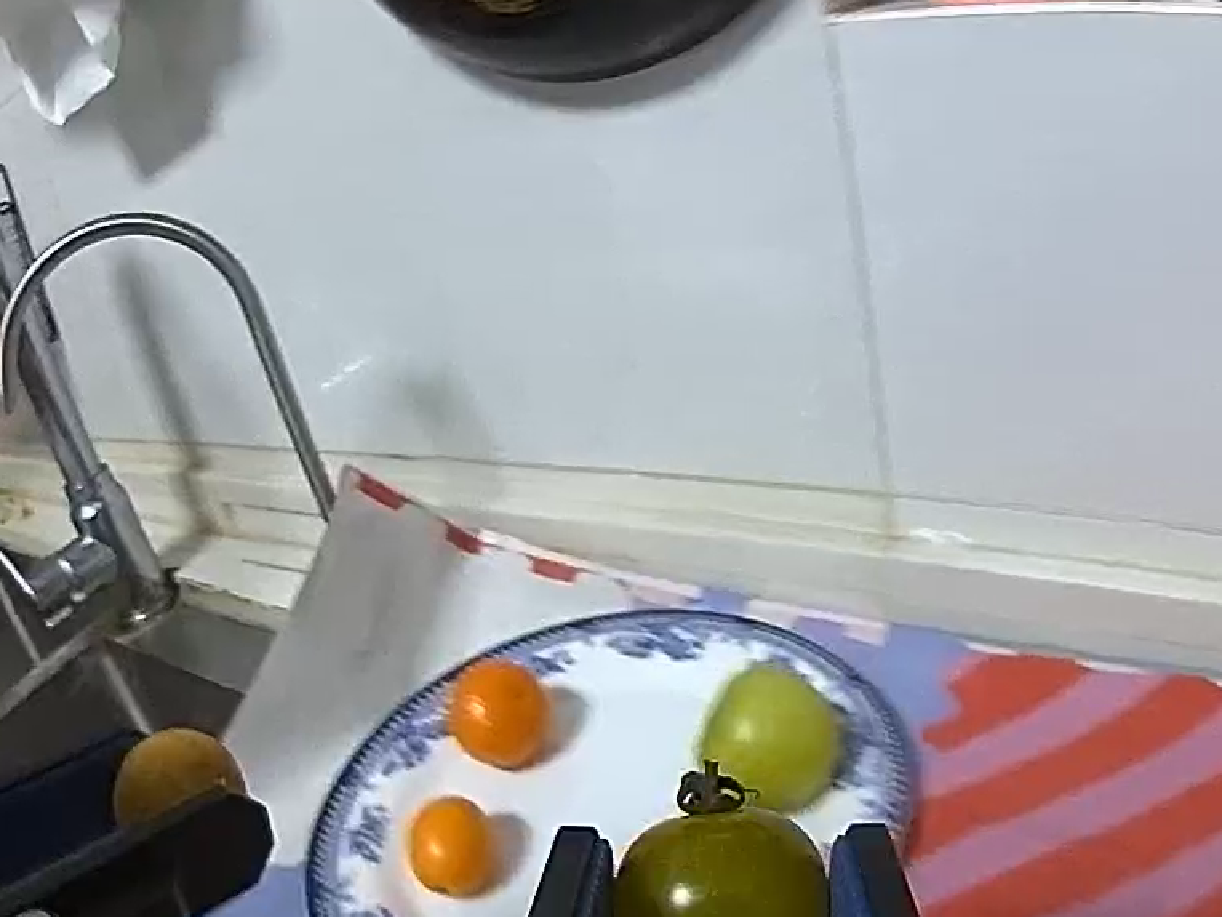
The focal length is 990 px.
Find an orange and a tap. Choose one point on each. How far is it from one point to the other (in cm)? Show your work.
Orange: at (496, 712), depth: about 36.3 cm
Tap: at (114, 524), depth: about 55.4 cm
Offset across the image: about 32.1 cm
Depth offset = 55.4 - 36.3 = 19.1 cm
Straight-line distance = sqrt(offset across the image^2 + depth offset^2) = sqrt(32.1^2 + 19.1^2) = 37.4 cm
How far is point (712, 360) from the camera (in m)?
0.389
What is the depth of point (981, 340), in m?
0.330
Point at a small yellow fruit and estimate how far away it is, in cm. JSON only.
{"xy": [167, 770], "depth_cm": 15.0}
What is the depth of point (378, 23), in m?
0.360
